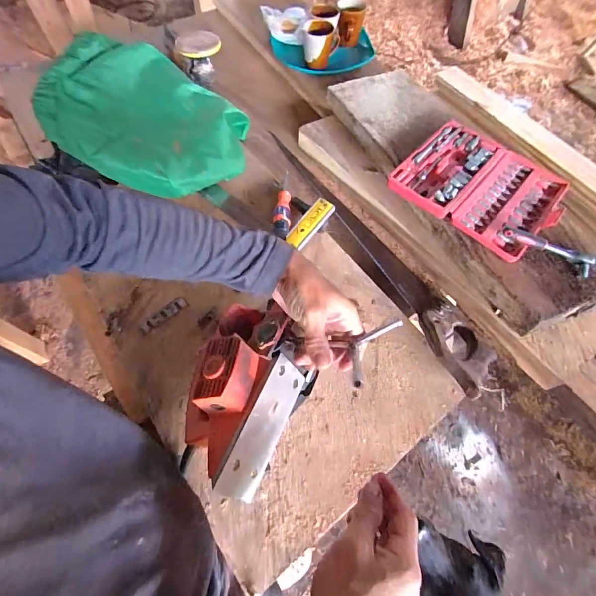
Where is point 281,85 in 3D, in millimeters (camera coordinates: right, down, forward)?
(-45, -597, 983)

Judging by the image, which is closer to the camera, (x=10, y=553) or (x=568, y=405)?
(x=10, y=553)

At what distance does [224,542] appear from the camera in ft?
1.46

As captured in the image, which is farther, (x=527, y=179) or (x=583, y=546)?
(x=583, y=546)

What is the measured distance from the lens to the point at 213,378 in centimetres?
39.0

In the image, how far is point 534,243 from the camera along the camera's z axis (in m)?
0.56

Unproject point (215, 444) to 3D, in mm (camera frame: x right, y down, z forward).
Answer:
(-92, 163, 391)

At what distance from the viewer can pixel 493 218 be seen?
24.04 inches

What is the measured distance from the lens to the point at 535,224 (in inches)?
24.00

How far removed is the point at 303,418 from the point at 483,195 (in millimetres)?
499

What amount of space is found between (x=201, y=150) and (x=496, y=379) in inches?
55.18

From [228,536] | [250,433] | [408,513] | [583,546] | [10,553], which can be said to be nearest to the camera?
[10,553]

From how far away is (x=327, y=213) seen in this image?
648mm

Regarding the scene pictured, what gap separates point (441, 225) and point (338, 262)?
0.659ft

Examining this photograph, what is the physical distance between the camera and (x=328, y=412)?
518 mm

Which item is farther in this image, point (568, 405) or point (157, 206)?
point (568, 405)

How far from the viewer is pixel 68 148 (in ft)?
2.05

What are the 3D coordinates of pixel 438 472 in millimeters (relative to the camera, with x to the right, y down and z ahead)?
(511, 635, 1275)

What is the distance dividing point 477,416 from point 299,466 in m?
1.17

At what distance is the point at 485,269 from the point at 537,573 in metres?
1.23

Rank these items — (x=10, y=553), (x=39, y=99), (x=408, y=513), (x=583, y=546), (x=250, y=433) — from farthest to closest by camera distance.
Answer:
(x=583, y=546), (x=39, y=99), (x=250, y=433), (x=408, y=513), (x=10, y=553)

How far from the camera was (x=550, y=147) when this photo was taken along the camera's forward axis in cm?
174.5

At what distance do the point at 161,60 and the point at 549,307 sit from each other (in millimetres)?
830
